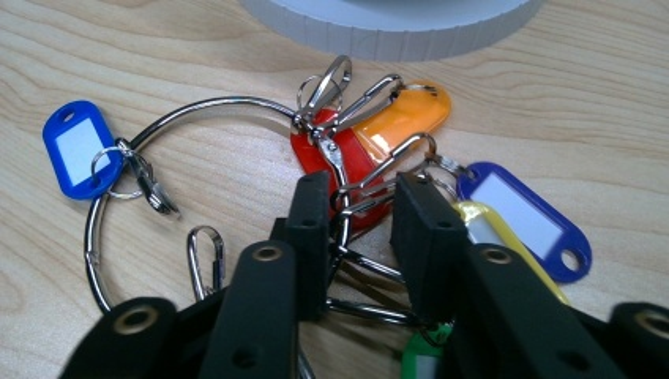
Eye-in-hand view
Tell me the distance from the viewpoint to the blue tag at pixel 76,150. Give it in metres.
I'd estimate 0.117 m.
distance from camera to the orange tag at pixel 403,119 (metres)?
I'd estimate 0.122 m.
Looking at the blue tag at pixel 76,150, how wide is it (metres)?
The blue tag at pixel 76,150: about 0.022 m.
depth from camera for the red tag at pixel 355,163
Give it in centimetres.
Estimated at 11.5 cm.
